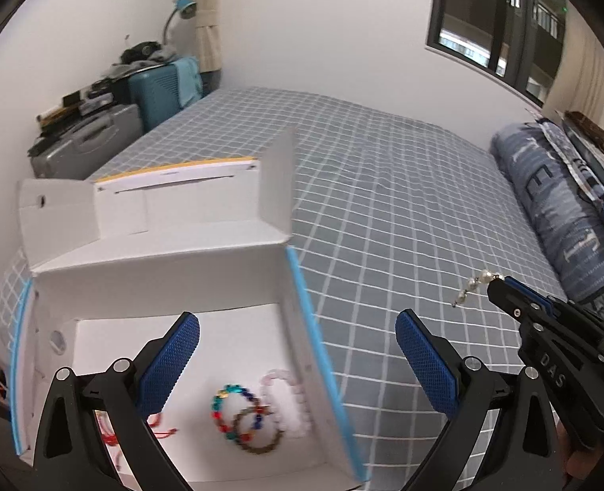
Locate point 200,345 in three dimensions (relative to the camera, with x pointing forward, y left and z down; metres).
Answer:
(0.267, 0.126, 0.124)

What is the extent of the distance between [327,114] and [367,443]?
1010mm

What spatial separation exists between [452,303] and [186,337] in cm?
41.3

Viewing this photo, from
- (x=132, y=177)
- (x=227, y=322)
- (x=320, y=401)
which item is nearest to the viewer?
(x=320, y=401)

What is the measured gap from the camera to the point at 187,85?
845 millimetres

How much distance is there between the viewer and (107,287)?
21.3 centimetres

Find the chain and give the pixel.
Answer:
(473, 285)

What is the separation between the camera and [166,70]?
2.295ft

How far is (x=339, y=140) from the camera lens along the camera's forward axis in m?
0.775

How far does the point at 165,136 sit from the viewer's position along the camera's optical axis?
69.1 cm

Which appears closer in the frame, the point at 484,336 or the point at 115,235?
the point at 484,336

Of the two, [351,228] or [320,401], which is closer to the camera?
[320,401]

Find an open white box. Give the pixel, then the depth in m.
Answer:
(171, 265), 0.220 m

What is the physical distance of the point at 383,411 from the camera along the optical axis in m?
0.233

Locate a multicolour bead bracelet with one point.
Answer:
(235, 412)

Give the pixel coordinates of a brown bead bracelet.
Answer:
(258, 440)

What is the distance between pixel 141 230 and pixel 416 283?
0.505 meters

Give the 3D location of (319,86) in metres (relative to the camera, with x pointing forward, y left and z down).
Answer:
(0.964, -0.086, -0.738)

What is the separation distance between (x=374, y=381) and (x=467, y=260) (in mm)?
353

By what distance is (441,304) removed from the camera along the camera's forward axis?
353 mm

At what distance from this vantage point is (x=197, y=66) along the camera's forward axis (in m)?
0.835

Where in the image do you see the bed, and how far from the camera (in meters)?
[398,209], 0.539 meters
